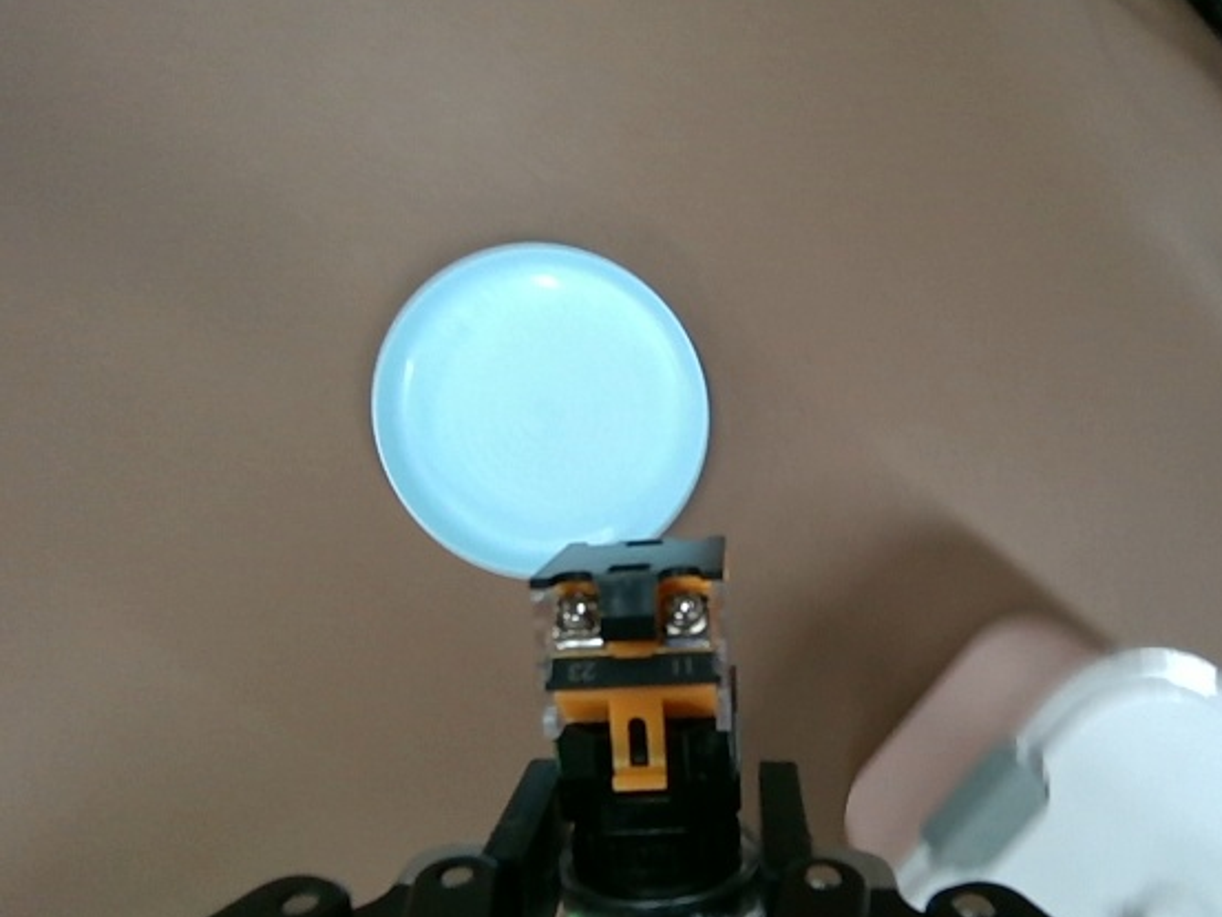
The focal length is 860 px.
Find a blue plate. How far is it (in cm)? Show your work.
Pixel: (538, 378)
Edge pixels: (379, 452), (695, 354)
Size in pixels = sqrt((695 - 379)**2 + (452 - 354)**2) = 331 px
Physical size ~ 18.4 cm
Depth = focal length * physical size / size in pixels = 860 * 18.4 / 331 = 47.8 cm
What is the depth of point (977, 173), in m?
0.493
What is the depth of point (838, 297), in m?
0.500
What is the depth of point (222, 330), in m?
0.469
